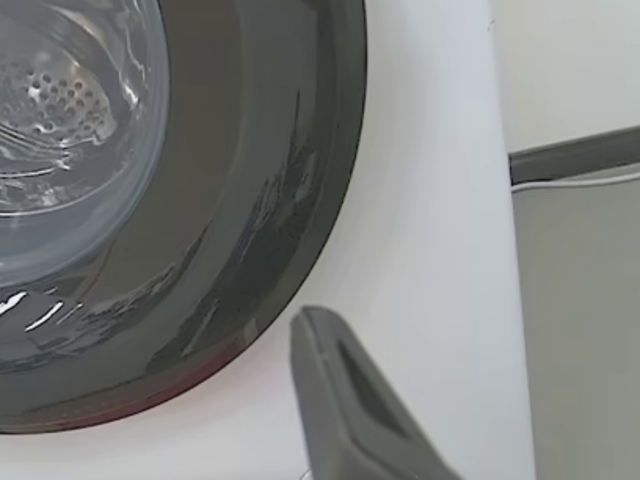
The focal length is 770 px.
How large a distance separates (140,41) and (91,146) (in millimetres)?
79

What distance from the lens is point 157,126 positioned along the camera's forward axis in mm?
436

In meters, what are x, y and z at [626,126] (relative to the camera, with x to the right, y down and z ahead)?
(0.424, -0.162, 1.240)

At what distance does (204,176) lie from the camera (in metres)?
0.425

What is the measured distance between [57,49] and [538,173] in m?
0.851

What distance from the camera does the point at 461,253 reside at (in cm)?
51.8

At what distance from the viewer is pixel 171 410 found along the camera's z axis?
55.9 cm

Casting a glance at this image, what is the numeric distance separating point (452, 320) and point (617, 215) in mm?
618

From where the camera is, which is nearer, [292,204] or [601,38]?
[292,204]

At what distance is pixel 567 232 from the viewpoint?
3.496ft

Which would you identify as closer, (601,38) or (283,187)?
(283,187)

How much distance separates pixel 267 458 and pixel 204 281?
0.671ft

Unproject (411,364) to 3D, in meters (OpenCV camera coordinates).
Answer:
(0.060, 0.085, 0.559)

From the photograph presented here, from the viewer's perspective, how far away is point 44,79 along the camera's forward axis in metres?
0.453

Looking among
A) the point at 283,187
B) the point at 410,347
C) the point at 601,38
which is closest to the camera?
the point at 283,187

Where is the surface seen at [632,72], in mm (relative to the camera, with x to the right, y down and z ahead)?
(417, -230, 1196)

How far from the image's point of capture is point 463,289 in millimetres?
532

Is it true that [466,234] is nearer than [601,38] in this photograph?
Yes

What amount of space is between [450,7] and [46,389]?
332 millimetres

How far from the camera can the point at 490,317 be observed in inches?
21.49

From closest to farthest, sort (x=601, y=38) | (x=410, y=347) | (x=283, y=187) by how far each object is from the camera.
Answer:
(x=283, y=187) → (x=410, y=347) → (x=601, y=38)

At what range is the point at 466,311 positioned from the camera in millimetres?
542

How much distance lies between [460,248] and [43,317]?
0.266 metres
